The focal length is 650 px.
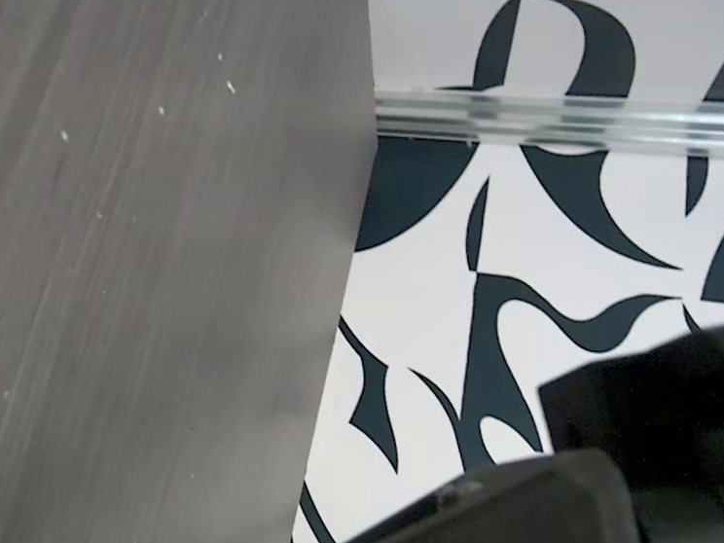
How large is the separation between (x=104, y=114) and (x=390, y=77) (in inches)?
23.48

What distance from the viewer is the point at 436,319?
0.688 m

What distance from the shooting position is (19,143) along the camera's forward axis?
137 mm

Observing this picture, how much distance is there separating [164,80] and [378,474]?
497 millimetres

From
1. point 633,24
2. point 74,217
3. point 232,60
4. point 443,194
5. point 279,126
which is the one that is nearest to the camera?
point 74,217

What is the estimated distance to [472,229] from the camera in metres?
0.716

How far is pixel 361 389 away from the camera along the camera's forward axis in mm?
659

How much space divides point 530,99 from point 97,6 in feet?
2.061

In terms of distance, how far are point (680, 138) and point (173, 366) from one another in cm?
63.8

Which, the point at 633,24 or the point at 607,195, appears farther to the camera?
the point at 607,195

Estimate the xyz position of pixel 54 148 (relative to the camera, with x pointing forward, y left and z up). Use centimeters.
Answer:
(15.1, 7.6, 2.9)

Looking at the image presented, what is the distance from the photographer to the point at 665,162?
0.742m

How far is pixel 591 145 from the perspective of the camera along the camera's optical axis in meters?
0.747

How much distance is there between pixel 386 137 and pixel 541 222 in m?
0.177

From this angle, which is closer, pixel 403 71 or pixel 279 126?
pixel 279 126

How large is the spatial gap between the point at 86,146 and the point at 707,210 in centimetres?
68.5

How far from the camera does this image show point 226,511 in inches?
12.68

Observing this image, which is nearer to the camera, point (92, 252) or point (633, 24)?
point (92, 252)

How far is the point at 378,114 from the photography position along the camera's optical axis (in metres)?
0.735

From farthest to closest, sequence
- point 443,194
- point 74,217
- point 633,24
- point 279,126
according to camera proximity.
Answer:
point 443,194 > point 633,24 > point 279,126 > point 74,217

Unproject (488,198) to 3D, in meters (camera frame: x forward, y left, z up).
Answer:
(0.727, -0.119, 0.068)

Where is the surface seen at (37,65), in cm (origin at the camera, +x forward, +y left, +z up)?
(14.1, 7.5, 4.4)

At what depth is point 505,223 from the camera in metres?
0.719
